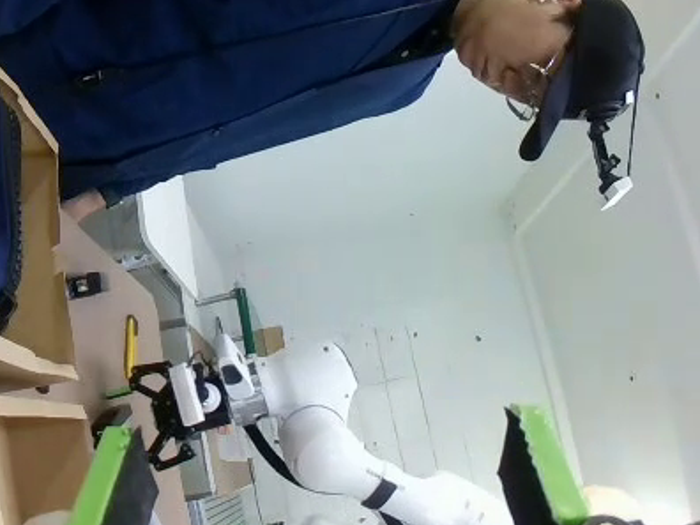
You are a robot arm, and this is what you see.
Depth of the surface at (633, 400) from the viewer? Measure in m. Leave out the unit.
2.757
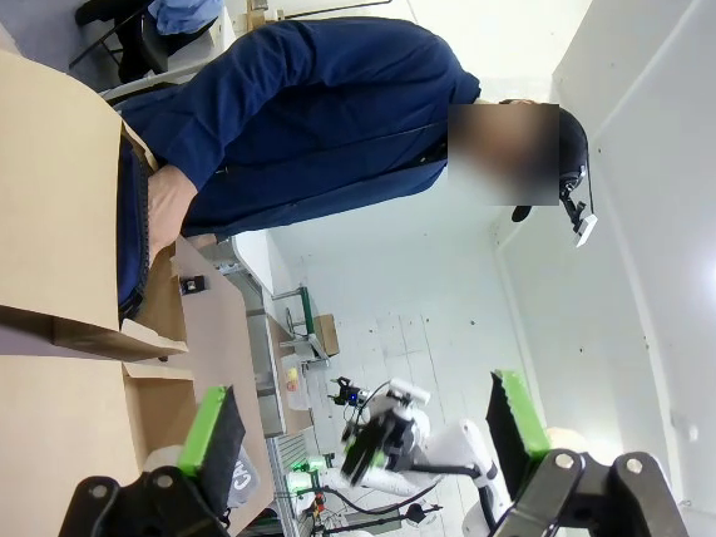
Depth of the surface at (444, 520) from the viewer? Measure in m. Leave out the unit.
2.871
